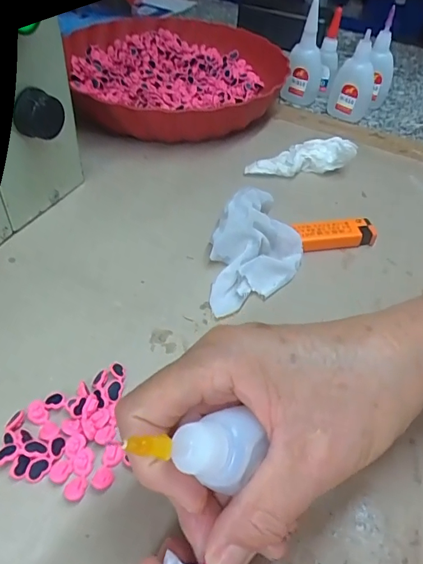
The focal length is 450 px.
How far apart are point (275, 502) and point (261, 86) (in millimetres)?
473

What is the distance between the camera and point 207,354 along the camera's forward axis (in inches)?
6.43

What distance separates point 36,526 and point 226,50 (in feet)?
1.807

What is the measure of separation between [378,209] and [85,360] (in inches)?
10.77

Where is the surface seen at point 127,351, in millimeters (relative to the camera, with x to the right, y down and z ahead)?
(-51, 41, 268)

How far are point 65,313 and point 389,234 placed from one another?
257 millimetres

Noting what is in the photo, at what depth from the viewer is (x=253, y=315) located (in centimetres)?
29.6

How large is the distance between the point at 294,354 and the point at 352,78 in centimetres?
44.2

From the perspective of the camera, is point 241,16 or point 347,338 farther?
point 241,16

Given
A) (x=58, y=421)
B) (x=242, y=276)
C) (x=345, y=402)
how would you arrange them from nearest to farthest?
1. (x=345, y=402)
2. (x=58, y=421)
3. (x=242, y=276)

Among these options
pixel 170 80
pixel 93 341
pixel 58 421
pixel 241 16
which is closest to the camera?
pixel 58 421

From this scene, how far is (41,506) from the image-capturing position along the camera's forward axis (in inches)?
8.08

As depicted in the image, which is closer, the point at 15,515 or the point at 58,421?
the point at 15,515

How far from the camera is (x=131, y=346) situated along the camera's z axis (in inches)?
10.67

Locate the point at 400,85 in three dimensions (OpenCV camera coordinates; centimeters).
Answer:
(25.4, -26.4, 60.0)

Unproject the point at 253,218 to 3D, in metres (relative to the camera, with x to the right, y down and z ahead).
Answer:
(0.029, -0.044, 0.310)

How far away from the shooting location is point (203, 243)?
340mm

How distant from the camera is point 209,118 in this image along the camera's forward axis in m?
0.401

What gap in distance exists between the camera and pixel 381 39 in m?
0.492

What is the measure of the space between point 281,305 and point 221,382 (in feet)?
0.502

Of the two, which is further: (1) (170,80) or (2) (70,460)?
(1) (170,80)

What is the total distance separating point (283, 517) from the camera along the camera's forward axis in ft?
0.499

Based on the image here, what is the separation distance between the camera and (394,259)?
339 mm
